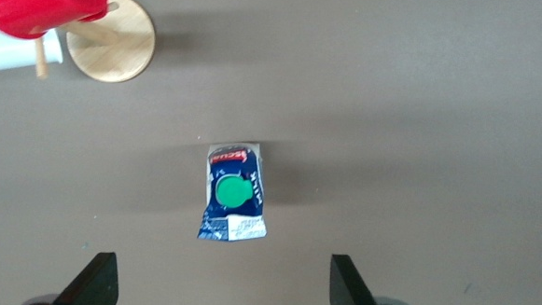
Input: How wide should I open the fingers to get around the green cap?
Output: 3.6 centimetres.
